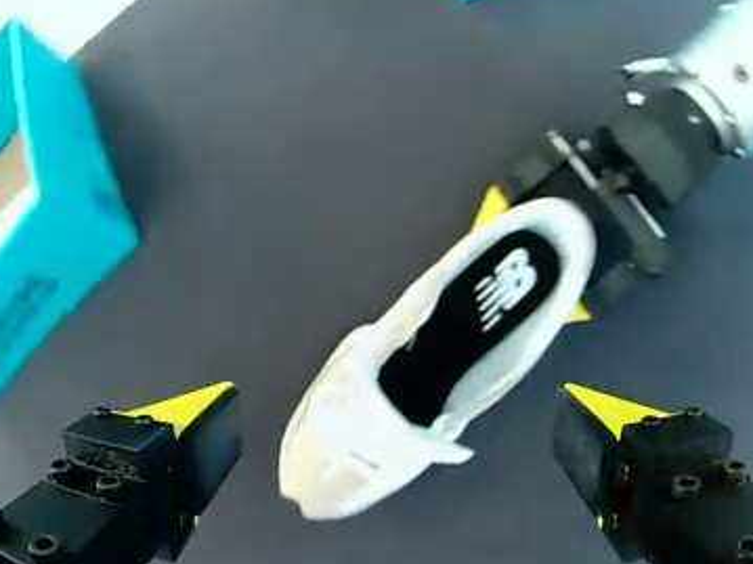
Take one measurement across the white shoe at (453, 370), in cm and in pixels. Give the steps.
Actual size ~ 8.8 cm
Edge pixels: (380, 318), (495, 400)
Size in the image = sqrt((495 - 380)**2 + (400 - 318)**2) = 141 px
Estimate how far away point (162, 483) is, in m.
0.07
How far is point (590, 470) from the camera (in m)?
0.08
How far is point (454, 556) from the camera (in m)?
0.30
